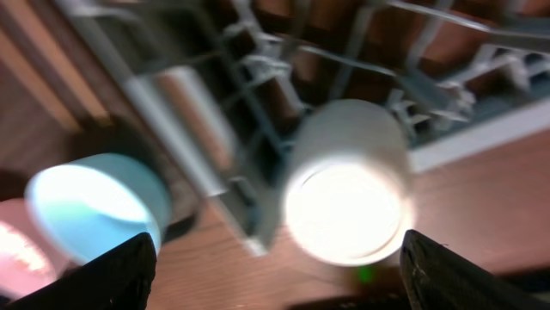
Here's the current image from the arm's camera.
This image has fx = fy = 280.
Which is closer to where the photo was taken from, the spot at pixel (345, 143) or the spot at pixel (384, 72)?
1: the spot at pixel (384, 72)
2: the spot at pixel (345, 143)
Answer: 2
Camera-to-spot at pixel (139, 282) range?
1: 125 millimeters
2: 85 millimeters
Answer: 2
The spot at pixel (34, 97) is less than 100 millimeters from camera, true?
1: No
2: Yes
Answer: 1
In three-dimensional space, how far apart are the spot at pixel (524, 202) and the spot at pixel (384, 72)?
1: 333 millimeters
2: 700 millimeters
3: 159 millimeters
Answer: 3
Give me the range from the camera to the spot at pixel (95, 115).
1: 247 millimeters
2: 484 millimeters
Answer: 1
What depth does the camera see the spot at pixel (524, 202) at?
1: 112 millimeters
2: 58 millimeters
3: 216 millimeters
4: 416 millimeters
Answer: 3
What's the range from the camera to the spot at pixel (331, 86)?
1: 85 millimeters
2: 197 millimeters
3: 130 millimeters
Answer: 2
